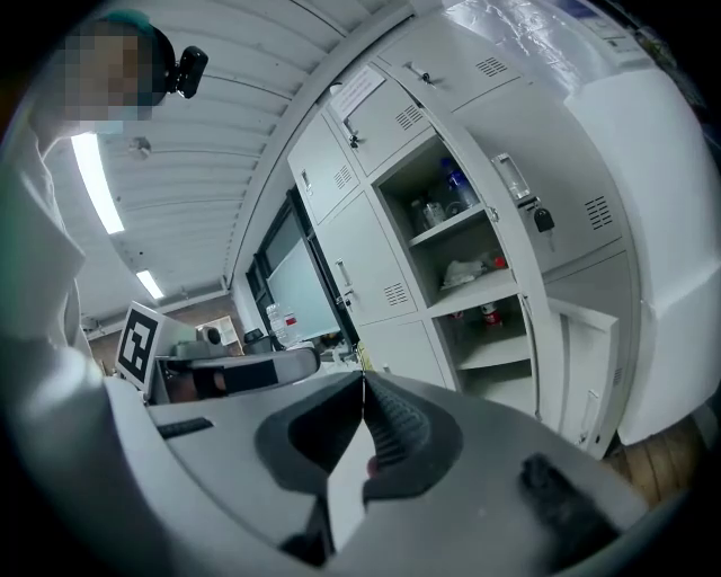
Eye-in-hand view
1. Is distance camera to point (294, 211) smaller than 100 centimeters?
No
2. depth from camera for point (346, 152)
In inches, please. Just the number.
20
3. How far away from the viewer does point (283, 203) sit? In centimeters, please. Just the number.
217
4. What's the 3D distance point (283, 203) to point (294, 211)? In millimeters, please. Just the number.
426
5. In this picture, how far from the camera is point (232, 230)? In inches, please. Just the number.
97
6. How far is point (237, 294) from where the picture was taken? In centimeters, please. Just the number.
355
